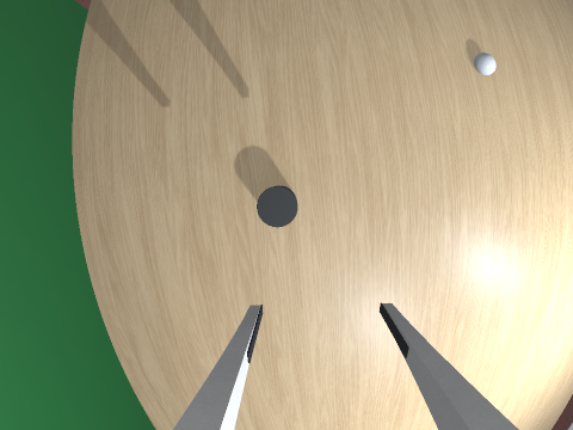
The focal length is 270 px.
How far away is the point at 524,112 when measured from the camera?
208 mm

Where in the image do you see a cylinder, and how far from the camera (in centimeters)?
[277, 206], 19.2 centimeters

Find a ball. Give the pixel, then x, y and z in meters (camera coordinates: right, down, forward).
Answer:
(485, 63), at (0.199, -0.155, 0.184)

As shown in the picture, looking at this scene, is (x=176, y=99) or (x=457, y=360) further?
(x=457, y=360)

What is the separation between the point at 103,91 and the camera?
218 mm

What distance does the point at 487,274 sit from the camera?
233mm

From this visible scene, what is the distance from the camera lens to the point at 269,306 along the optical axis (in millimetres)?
241

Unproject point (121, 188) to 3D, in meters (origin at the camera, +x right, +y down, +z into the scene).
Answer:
(-0.166, -0.027, 0.230)

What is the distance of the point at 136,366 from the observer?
0.845 ft

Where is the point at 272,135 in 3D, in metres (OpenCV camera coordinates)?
(-0.012, -0.068, 0.221)

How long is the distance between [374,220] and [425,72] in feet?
0.517

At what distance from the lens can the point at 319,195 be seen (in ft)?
0.744

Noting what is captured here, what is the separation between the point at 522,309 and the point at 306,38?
418 millimetres

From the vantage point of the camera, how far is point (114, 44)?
211 millimetres

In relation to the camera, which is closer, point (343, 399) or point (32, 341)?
point (343, 399)

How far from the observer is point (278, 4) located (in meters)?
0.204

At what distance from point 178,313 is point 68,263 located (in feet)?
1.445

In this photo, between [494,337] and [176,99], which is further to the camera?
[494,337]

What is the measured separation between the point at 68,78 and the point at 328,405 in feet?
2.736
